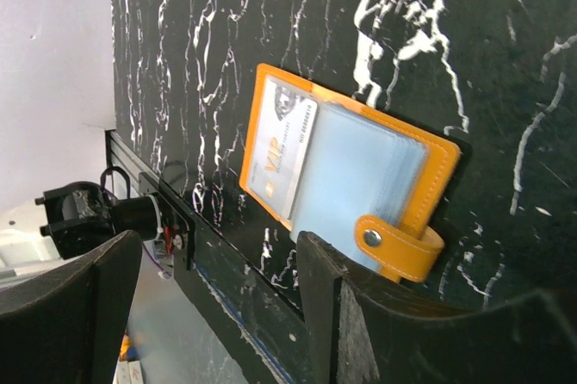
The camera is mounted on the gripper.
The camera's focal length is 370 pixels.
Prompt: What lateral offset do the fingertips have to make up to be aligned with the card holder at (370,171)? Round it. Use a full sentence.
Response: To line the gripper up with the card holder at (370,171), it needs to move 0.08m to the right.

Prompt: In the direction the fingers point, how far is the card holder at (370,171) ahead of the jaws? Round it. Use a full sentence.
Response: The axial distance from the jaws to the card holder at (370,171) is 0.05m.

